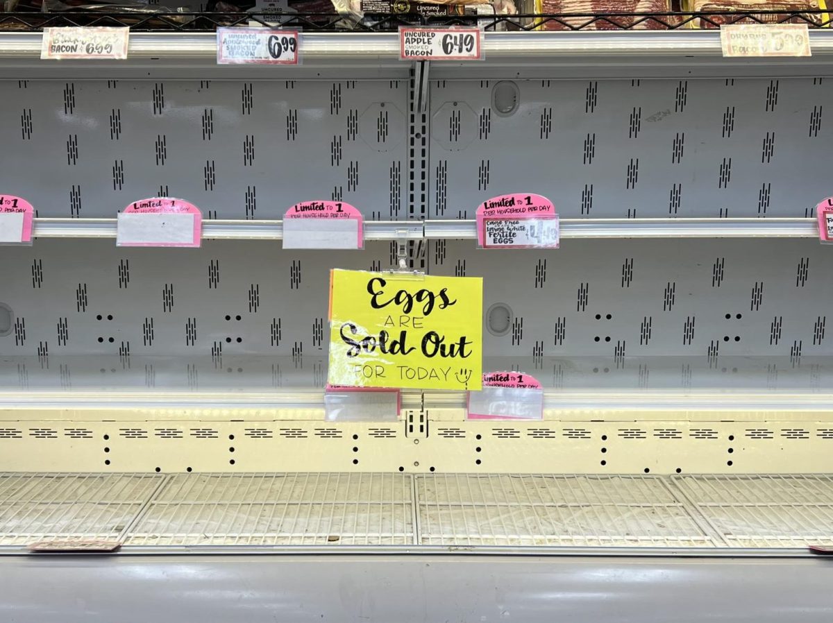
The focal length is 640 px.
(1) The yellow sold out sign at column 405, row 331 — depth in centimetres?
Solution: About 117.1cm
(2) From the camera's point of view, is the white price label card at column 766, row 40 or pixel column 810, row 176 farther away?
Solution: Pixel column 810, row 176
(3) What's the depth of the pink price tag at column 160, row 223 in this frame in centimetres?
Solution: About 114.7cm
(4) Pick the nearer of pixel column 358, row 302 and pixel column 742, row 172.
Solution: Pixel column 358, row 302
